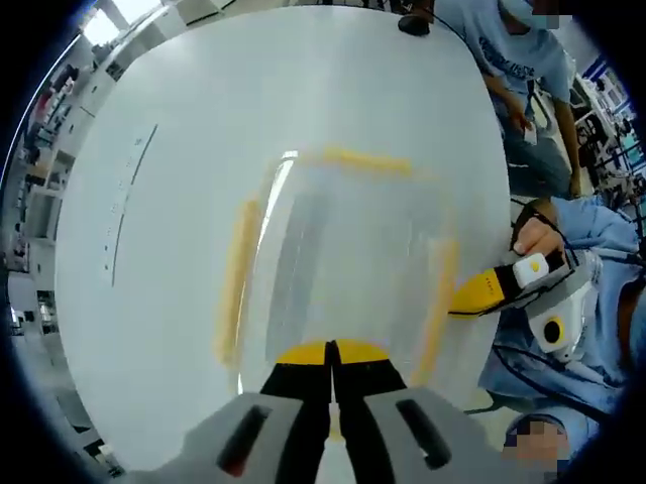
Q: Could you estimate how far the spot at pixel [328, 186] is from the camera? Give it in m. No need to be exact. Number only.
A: 0.21
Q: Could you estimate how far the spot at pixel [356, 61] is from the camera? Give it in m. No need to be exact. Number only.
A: 0.24
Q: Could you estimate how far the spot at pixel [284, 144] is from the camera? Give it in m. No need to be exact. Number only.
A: 0.22
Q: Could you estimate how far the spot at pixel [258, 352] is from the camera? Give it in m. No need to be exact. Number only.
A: 0.20
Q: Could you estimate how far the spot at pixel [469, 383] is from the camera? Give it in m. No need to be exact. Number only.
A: 0.18
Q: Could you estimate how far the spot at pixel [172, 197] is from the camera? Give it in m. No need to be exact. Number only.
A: 0.22
